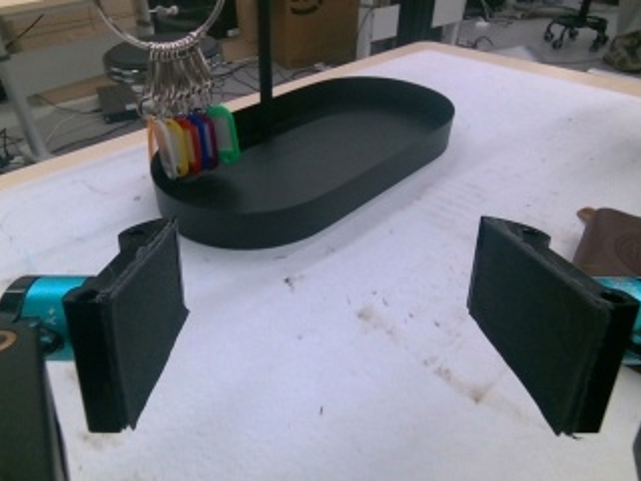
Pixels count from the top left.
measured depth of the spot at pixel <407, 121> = 45.2 cm
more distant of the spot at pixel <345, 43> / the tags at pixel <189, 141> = the spot at pixel <345, 43>
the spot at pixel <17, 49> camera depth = 143.3 cm
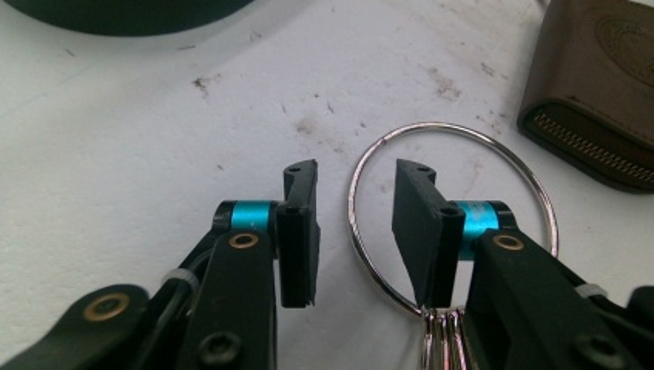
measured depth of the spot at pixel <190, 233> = 11.4 cm
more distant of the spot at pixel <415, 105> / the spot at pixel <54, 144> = the spot at pixel <415, 105>
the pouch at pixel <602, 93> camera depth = 13.9 cm
